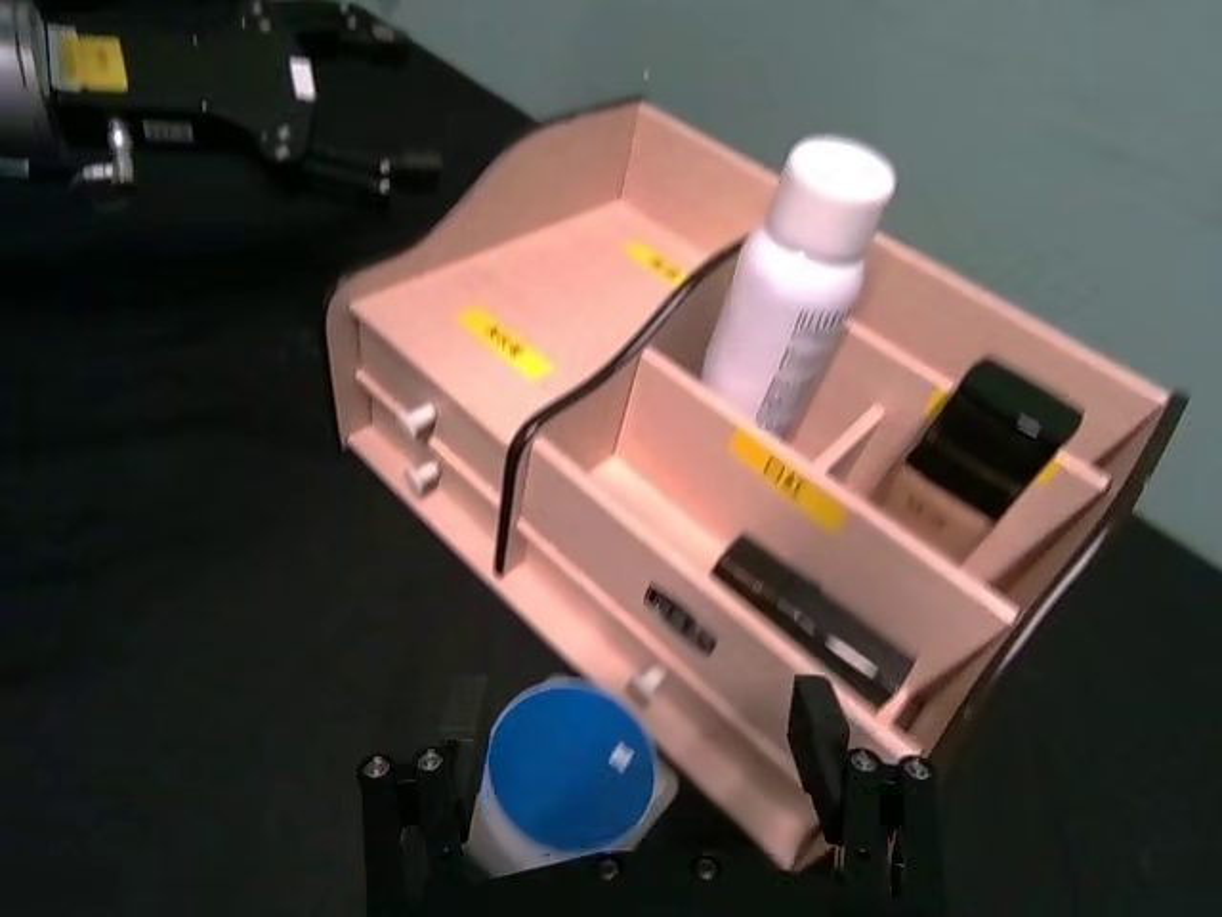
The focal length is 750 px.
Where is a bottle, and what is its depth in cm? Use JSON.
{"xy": [795, 285], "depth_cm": 24.6}
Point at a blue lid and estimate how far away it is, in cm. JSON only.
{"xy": [569, 755], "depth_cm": 23.1}
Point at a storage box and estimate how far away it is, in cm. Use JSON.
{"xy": [516, 358], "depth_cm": 30.9}
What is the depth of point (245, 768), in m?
0.264
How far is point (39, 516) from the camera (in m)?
0.315
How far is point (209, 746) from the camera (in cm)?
26.8
